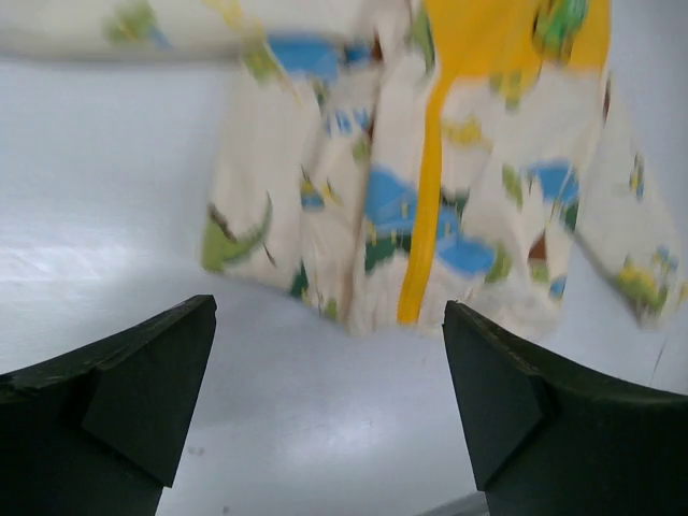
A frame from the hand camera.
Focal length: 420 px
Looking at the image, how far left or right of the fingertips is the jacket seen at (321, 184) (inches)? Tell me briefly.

Looks like 0.3 inches to the left.

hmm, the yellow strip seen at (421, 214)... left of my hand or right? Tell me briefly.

Going by the photo, right.

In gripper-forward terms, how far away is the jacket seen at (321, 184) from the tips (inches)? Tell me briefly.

That'd be 4.5 inches.

